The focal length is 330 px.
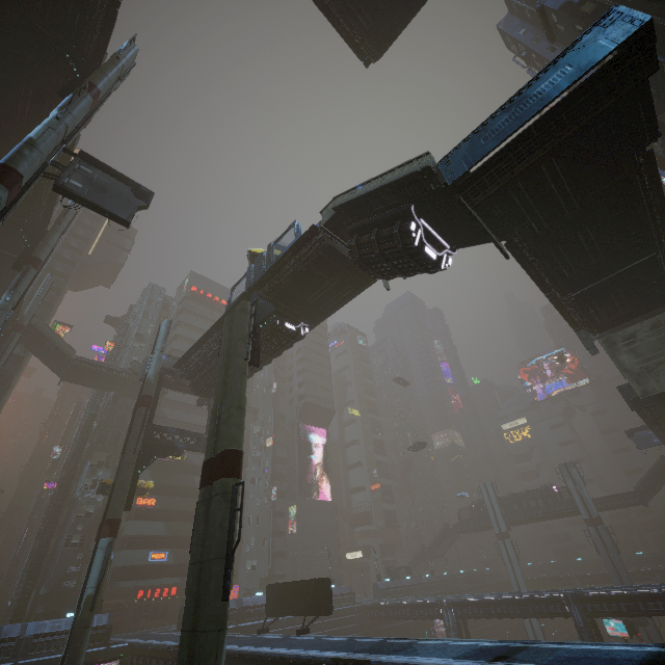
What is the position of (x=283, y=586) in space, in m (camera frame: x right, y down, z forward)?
(-3.85, 19.82, 25.94)

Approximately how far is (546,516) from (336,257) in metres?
61.2

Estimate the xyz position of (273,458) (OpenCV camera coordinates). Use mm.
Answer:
(-11477, 24680, 65000)

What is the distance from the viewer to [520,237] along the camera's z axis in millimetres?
14969

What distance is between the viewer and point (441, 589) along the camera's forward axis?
5872 cm

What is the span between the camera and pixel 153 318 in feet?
190

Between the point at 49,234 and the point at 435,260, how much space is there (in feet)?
105

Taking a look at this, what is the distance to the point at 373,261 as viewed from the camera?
1655cm

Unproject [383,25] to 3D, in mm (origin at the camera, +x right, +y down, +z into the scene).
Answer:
(3096, -18483, 20016)

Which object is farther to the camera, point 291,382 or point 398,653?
point 291,382

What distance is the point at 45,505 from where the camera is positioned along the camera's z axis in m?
51.4

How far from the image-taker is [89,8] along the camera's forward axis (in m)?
18.5

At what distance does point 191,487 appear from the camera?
47469mm

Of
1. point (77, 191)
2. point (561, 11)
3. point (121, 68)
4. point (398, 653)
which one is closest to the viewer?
point (398, 653)

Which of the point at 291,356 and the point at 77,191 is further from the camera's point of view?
the point at 291,356

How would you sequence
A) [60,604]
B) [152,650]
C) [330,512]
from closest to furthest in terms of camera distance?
1. [152,650]
2. [60,604]
3. [330,512]

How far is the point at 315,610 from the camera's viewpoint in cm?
2300

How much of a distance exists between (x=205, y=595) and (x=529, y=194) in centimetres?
1848

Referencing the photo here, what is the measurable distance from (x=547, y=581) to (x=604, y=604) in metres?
54.5

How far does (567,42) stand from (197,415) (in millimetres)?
59425

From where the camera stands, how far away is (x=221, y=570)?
430 inches

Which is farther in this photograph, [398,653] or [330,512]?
[330,512]

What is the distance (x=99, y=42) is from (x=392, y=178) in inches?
813
